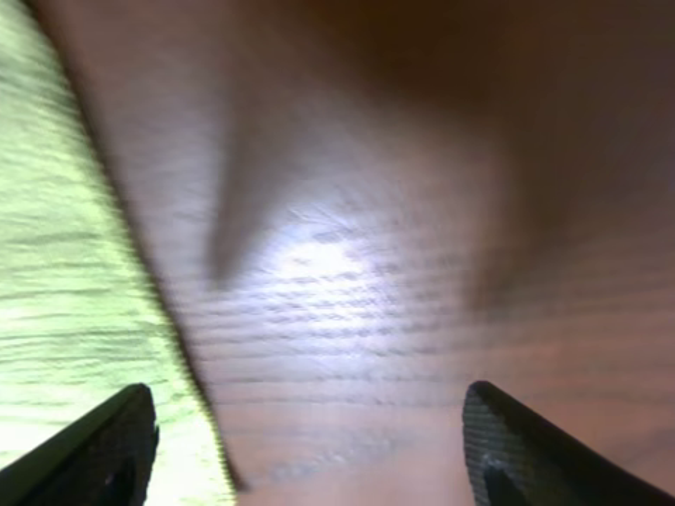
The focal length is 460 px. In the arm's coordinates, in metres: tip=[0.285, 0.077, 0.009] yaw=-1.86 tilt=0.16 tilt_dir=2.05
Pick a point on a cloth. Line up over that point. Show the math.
Cloth: pixel (13, 322)
Spot straight below the gripper: (314, 338)
Error right in the picture ≈ -0.086 m
Error up in the picture ≈ -0.006 m, ignoring height (the point only appears above the landing spot because of the viewpoint)
Picture right, in the arm's axes = (cos(yaw), sin(yaw)) = (cos(-1.86), sin(-1.86)) = (-0.285, -0.958)
Picture up, in the arm's axes = (-sin(yaw), cos(yaw)) = (0.958, -0.285)
Move = error right · picture right + error up · picture up = -0.086 · (-0.285, -0.958) + (-0.006) · (0.958, -0.285) = (0.019, 0.084) m
Target = tip + move = (0.285, 0.077) + (0.019, 0.084) = (0.304, 0.161) m
Length of the move = √(0.019² + 0.084²) = 0.086 m
Lined up already (within 0.02 m)? 0.086 ≥ 0.02, so no
